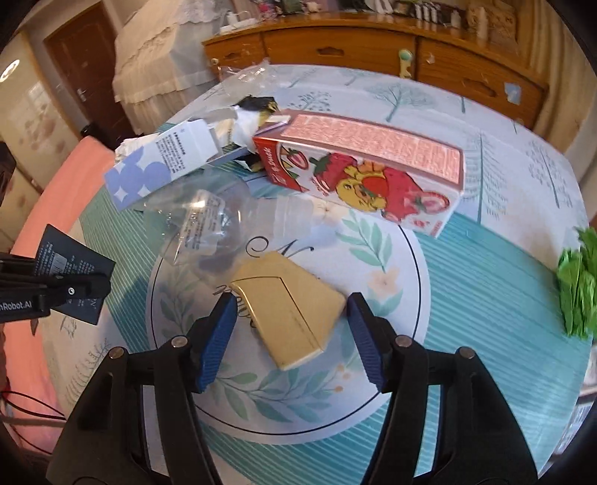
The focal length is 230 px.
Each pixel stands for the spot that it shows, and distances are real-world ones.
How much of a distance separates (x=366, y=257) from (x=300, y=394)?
9.3cm

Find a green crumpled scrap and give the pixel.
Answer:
(577, 287)

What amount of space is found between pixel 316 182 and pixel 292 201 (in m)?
0.029

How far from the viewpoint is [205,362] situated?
0.070m

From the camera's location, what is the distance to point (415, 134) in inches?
4.61

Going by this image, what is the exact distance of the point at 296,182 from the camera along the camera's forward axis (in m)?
0.170

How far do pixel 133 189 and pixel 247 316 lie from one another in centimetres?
12.5

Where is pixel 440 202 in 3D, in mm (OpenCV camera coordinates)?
(81, -18, 107)

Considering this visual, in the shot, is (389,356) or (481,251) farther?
(481,251)

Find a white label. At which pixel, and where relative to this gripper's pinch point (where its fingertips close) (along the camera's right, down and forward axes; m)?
[203, 224], offset (-0.060, -0.043, 0.017)

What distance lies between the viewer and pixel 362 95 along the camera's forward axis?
0.254 m

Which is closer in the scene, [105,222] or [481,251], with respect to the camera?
[481,251]

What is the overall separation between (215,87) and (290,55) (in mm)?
365

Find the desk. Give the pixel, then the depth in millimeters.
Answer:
(485, 269), 116 millimeters

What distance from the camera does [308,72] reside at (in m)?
0.330

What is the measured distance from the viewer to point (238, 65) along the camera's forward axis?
70.4 cm

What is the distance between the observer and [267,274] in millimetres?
124

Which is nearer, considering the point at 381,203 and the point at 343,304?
the point at 343,304

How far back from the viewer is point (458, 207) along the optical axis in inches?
5.70

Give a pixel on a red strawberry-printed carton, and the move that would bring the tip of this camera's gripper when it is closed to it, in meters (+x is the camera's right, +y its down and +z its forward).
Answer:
(358,174), offset (0.038, -0.071, -0.002)

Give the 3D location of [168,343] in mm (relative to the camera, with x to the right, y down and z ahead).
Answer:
(-47, 42, 72)
